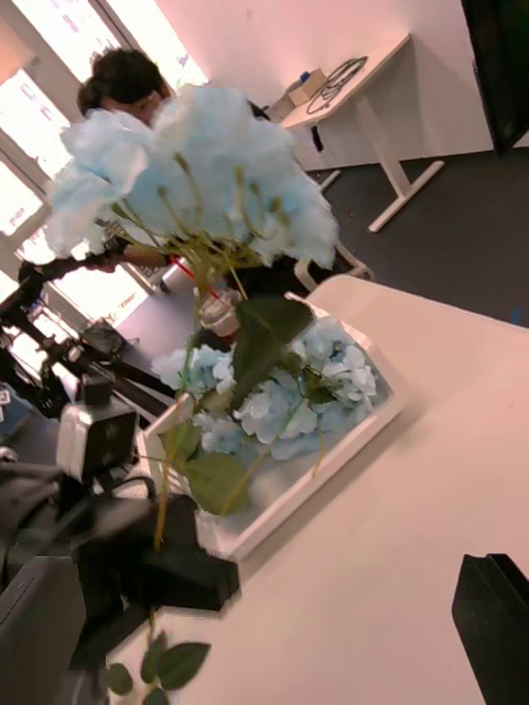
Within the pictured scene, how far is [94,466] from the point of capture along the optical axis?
266 mm

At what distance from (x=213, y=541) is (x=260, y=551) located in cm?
7.7

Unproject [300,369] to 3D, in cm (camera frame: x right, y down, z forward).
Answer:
(5.1, 1.9, 53.7)

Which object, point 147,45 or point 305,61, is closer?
point 305,61

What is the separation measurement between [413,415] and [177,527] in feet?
1.282

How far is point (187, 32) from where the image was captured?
11.463 feet

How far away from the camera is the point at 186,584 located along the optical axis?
24.0cm

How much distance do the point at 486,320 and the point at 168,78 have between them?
4191mm

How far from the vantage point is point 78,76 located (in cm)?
367.8

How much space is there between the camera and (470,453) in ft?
1.603

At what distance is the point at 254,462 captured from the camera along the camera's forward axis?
2.234 ft

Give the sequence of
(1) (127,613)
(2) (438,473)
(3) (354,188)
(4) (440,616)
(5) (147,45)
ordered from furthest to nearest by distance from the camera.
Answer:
(5) (147,45), (3) (354,188), (2) (438,473), (4) (440,616), (1) (127,613)

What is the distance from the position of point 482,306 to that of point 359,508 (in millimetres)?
1329

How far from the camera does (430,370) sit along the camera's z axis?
604 mm

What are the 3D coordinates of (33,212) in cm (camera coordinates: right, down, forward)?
(-203.6, -128.5, 388.5)

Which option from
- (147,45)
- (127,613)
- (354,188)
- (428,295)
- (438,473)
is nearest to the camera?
(127,613)

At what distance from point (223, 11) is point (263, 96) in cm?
61.3

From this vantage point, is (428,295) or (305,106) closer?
(428,295)

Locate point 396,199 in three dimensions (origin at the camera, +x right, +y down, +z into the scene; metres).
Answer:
(0.804, -0.904, 2.527)

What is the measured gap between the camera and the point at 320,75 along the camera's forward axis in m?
2.414

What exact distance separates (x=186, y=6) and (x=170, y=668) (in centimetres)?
404.9

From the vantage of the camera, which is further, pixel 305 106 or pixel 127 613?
pixel 305 106

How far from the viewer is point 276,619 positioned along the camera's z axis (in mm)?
500
